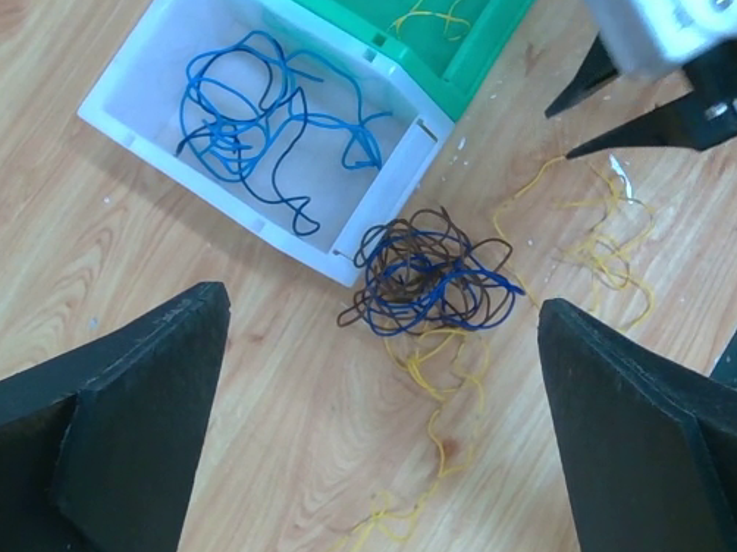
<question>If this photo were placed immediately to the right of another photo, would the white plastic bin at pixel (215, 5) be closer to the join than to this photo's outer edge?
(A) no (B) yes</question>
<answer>B</answer>
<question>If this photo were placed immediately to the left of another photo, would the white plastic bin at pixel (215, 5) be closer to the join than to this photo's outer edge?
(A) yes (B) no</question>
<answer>B</answer>
